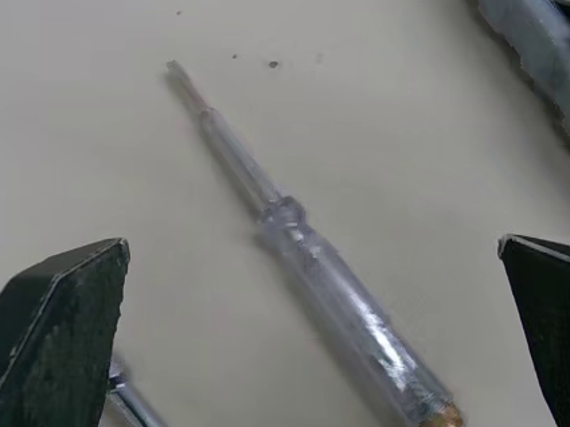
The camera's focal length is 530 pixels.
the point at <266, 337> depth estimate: 5.2 inches
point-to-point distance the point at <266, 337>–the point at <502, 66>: 4.7 inches
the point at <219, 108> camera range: 6.6 inches
